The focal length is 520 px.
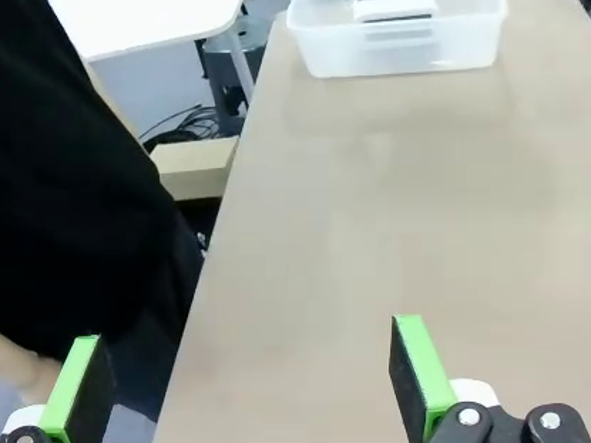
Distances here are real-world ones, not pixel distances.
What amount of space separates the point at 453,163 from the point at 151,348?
19.85 inches

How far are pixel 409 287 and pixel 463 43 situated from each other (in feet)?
1.244

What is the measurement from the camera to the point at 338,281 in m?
0.551

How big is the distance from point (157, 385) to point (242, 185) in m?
0.367

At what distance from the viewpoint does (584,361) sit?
1.422 feet

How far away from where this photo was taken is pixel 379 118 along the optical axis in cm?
70.3

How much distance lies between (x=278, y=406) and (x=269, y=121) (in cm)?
42.3

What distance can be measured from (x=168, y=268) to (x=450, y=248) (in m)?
0.406

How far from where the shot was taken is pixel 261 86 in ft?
2.655

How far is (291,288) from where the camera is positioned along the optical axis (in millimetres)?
557

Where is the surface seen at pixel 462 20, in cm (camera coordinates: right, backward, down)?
(23.5, -65.5, -27.3)

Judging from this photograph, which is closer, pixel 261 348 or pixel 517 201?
pixel 261 348

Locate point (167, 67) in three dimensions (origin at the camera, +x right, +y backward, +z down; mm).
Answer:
(-702, -2716, -852)

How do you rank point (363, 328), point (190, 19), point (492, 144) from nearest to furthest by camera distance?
1. point (363, 328)
2. point (492, 144)
3. point (190, 19)

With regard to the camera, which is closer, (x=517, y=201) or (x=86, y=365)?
(x=86, y=365)

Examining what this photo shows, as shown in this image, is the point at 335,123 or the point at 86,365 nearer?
the point at 86,365

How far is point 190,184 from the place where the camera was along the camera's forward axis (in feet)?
5.755

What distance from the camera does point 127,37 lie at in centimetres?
104.4

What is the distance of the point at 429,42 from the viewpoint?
2.276 feet

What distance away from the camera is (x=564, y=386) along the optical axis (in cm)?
42.3

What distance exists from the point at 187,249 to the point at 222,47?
1099 millimetres

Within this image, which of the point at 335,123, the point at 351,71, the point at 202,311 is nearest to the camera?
the point at 202,311

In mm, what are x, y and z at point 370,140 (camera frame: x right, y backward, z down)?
(101, -679, -107)
